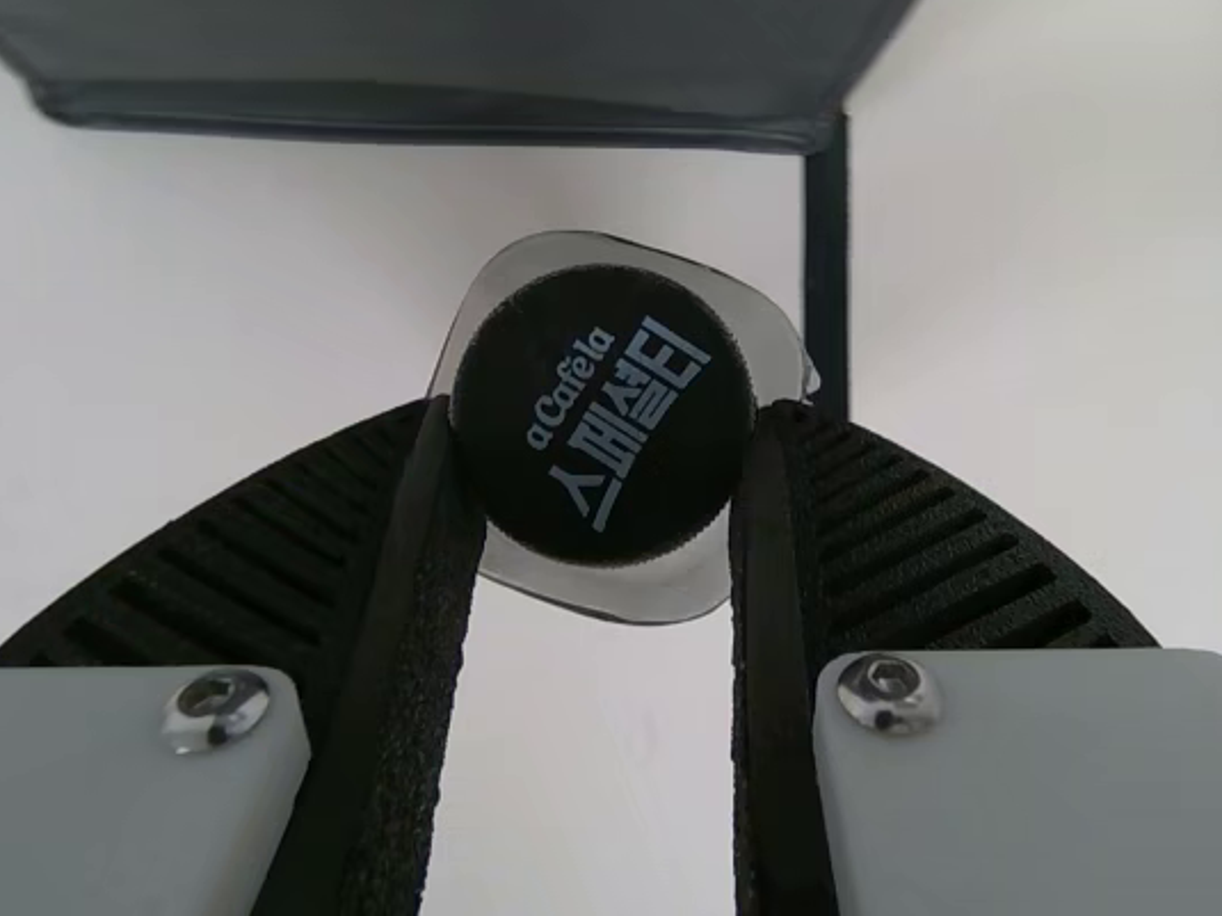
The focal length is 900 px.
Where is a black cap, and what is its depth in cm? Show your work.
Location: (601, 396)
Edge pixels: (568, 271), (641, 561)
Apparent span = sqrt((641 - 568)^2 + (561 - 271)^2) = 299 px
Real span: about 3.6 cm
Distance from the camera = focal length * real span / apparent span = 900 * 3.6 / 299 = 10.8 cm
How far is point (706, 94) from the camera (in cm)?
31.6
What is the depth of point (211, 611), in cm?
7.8
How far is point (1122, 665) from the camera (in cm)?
6.7
